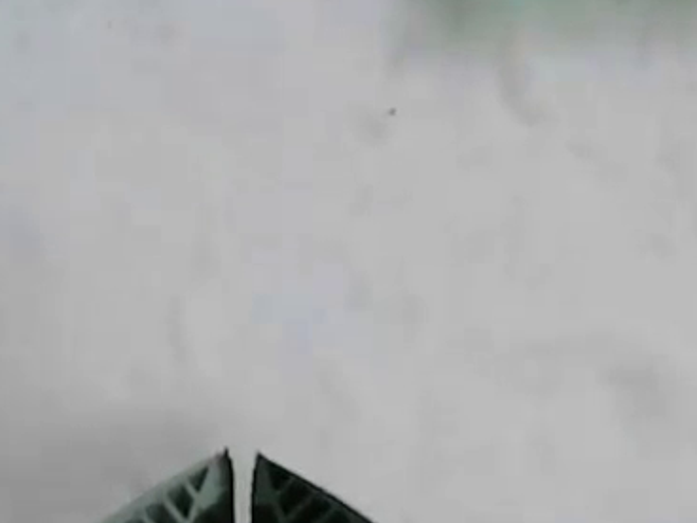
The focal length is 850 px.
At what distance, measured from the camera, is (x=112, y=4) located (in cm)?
19.3

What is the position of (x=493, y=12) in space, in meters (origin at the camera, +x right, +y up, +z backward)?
(0.030, 0.052, -0.186)

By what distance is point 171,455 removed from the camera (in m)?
0.165

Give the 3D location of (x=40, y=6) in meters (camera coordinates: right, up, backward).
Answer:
(-0.070, 0.058, -0.195)

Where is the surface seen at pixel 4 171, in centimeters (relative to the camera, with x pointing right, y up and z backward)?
(-7.5, 2.0, -18.5)

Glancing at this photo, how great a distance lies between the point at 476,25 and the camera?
186 mm

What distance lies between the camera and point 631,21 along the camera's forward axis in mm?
184

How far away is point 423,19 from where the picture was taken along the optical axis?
18.7cm

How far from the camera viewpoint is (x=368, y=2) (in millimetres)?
188

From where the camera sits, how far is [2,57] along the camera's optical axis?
19.2 centimetres

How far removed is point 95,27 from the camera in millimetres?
192

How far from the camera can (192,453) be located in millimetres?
164
